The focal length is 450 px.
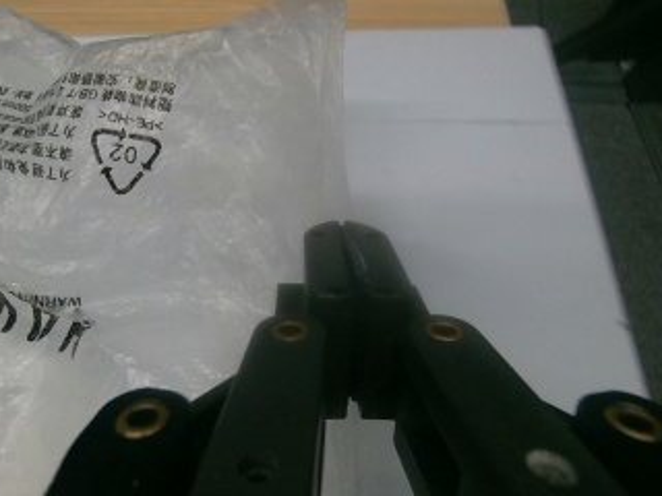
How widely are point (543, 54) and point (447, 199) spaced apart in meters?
0.082

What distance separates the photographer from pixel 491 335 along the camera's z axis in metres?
0.130

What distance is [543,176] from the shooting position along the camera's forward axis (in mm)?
157

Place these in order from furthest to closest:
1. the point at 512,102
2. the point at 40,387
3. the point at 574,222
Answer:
the point at 512,102, the point at 574,222, the point at 40,387

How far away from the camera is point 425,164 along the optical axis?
15.8 cm

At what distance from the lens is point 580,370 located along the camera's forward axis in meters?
0.127

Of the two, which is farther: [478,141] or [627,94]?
[627,94]

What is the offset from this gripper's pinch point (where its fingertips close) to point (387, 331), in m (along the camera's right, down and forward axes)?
(0.007, 0.008, -0.034)

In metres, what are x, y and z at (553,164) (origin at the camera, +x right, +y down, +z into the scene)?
(0.076, -0.029, 0.159)

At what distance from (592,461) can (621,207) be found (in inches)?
38.08

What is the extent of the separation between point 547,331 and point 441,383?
8.4cm

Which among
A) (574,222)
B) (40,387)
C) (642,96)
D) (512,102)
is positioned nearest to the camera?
(40,387)

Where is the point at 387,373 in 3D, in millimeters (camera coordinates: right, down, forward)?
(10, 22, 80)

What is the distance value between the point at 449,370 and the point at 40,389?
4.76 inches

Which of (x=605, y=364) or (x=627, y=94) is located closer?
(x=605, y=364)

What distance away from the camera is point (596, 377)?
12.6cm

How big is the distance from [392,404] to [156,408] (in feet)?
0.135

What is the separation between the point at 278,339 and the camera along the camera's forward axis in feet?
0.230

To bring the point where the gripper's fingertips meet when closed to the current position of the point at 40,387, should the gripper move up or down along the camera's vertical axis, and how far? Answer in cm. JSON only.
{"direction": "down", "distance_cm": 3.4}

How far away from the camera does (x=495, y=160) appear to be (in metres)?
0.159

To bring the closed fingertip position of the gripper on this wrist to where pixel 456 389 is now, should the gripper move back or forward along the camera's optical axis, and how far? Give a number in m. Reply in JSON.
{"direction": "back", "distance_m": 0.052}

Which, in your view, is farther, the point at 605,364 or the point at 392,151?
the point at 392,151

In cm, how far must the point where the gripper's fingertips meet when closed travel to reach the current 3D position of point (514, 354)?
5.6

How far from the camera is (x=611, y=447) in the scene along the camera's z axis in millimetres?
57

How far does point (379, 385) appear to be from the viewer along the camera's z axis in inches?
3.18

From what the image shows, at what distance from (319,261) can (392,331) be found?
23mm

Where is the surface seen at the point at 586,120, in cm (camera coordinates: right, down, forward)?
(52.8, -26.4, 95.7)
